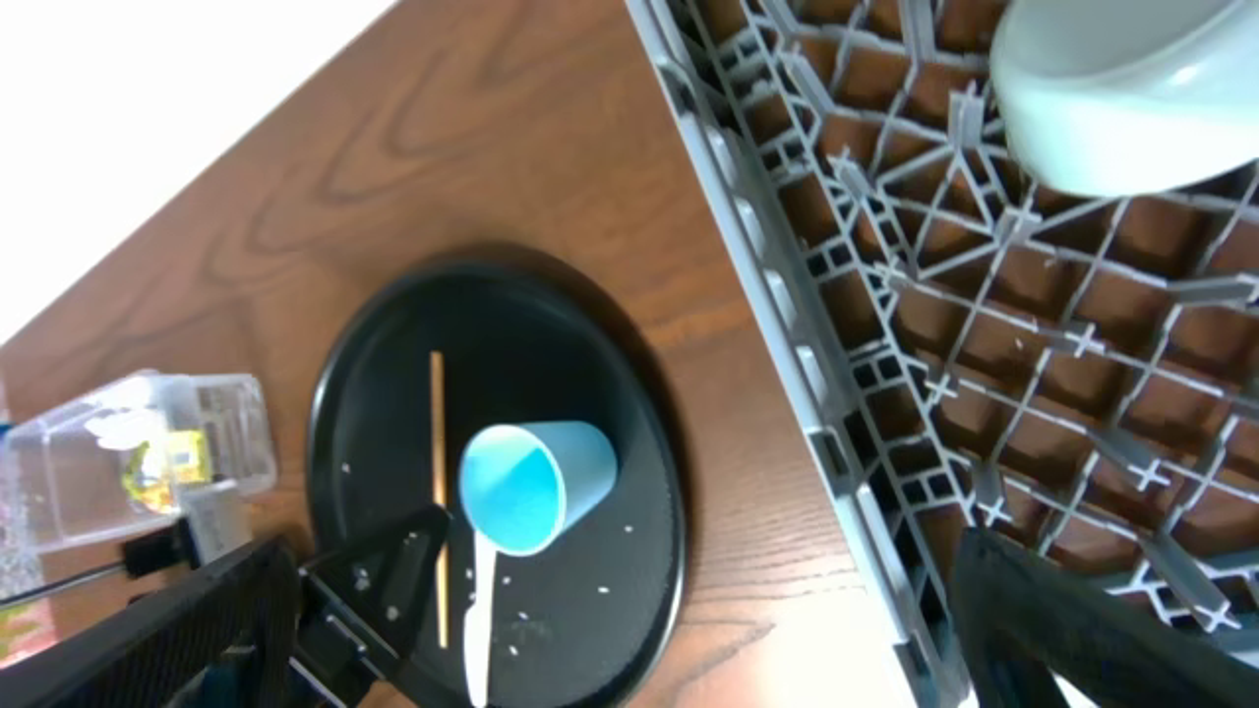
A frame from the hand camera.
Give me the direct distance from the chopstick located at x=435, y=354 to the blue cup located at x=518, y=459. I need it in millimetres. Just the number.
149
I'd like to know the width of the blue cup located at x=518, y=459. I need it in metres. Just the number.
0.095
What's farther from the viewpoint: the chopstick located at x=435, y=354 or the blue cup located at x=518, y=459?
chopstick
